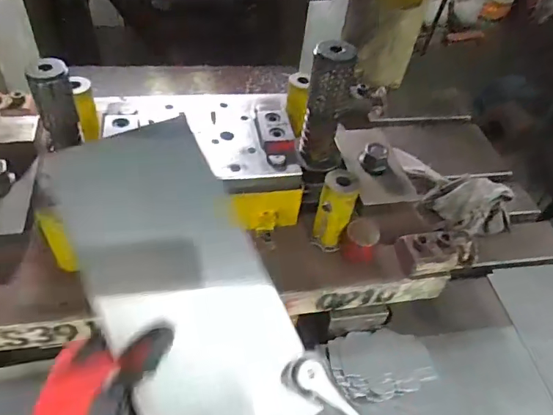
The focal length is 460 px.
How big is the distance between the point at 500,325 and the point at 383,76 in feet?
2.040

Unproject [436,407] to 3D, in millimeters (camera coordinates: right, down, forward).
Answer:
(201, 252, 581)

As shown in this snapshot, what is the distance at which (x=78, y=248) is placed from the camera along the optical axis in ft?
1.094

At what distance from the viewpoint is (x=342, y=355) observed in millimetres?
571

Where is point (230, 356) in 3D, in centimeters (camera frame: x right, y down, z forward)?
(-3.3, 10.7, 32.9)

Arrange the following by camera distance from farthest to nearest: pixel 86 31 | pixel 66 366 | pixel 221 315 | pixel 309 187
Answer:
pixel 86 31 > pixel 309 187 > pixel 221 315 > pixel 66 366

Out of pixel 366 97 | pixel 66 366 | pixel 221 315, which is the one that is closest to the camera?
pixel 66 366

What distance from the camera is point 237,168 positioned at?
528 millimetres

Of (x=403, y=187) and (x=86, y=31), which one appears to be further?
(x=86, y=31)

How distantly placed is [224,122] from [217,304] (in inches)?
12.06

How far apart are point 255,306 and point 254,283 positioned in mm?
17

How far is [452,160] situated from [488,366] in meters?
0.521

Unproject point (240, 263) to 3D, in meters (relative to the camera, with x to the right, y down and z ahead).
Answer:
(-0.027, 0.043, 0.355)

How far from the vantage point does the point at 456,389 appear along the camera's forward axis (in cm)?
59.8

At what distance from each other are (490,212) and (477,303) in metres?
0.172

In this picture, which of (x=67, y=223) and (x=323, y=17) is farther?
(x=323, y=17)

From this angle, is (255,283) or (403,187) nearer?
(255,283)

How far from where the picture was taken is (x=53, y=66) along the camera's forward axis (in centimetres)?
46.3

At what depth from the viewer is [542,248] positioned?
0.809 m

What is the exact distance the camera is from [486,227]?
0.784m

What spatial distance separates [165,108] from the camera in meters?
0.585

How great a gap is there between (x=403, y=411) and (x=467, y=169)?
1.944 feet

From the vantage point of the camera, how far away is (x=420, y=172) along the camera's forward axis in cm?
79.7
